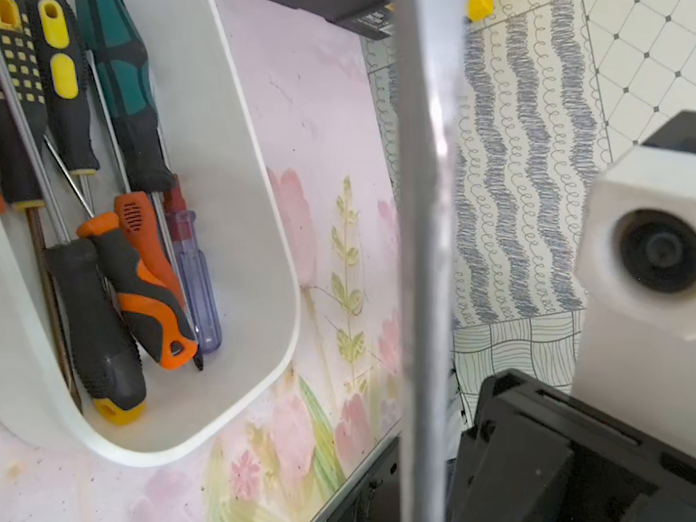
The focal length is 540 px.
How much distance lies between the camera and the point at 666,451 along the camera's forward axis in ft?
0.43

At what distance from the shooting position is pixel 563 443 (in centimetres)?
13.7

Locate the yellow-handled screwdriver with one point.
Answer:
(425,275)

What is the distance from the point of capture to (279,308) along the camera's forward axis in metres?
0.35

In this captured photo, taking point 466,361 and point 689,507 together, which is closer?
point 689,507

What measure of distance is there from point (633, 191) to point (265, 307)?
0.27 meters

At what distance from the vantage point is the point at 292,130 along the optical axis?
50.6 centimetres

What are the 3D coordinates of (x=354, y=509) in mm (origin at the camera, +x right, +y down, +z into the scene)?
(8, 198, 456)

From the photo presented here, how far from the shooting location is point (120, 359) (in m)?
0.28

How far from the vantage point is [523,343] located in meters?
0.72

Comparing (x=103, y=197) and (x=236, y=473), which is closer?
(x=103, y=197)

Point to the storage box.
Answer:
(243,85)

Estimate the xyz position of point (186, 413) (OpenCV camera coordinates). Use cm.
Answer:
(-8.1, 7.4, 28.9)

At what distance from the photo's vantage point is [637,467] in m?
0.13

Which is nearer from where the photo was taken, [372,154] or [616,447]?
[616,447]

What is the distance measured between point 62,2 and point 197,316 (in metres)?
0.17

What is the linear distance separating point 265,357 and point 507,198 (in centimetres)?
46.8

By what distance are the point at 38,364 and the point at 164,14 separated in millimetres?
210

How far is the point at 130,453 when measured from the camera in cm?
22.9
